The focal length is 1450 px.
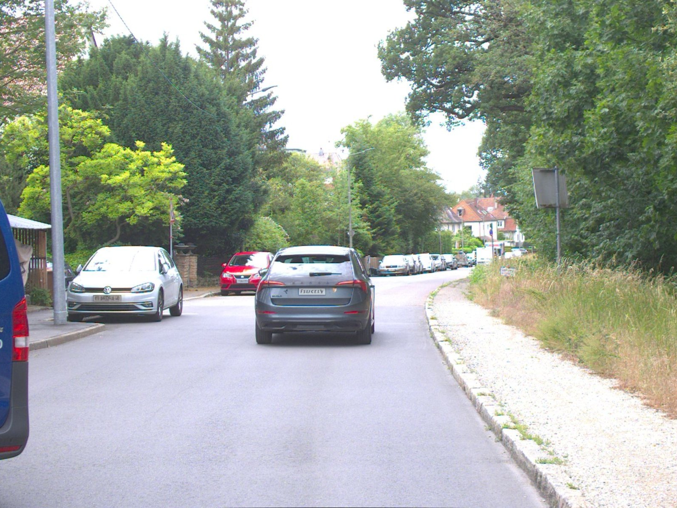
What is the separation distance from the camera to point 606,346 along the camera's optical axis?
14.9 metres

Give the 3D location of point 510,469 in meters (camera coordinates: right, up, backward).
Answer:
(1.18, -1.46, -9.91)

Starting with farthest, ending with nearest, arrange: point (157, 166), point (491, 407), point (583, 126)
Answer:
point (157, 166), point (583, 126), point (491, 407)

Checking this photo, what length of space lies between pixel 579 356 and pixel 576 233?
933 inches

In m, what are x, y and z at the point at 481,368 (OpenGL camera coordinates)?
(1.61, -1.28, -16.34)

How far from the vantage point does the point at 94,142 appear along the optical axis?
51250mm

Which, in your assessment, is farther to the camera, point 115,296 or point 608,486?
point 115,296

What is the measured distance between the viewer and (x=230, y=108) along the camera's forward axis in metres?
51.0

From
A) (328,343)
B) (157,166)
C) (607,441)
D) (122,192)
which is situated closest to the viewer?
(607,441)

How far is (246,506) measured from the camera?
28.0 ft

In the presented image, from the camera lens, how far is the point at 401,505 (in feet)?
28.0

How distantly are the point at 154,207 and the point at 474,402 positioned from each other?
31526 millimetres

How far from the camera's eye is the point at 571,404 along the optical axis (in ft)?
41.6

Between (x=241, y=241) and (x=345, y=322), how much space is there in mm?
37064

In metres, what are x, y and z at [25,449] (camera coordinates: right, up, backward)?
(-1.64, -1.02, -7.61)

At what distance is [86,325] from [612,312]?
10.4m

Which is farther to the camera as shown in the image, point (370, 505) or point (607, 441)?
point (607, 441)

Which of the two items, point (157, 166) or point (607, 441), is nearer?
point (607, 441)

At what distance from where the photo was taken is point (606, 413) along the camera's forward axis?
39.1 ft

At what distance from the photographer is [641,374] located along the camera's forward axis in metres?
13.0

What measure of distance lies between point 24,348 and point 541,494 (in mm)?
3312

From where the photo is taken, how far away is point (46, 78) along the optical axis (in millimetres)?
26418

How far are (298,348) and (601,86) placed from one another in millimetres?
9155
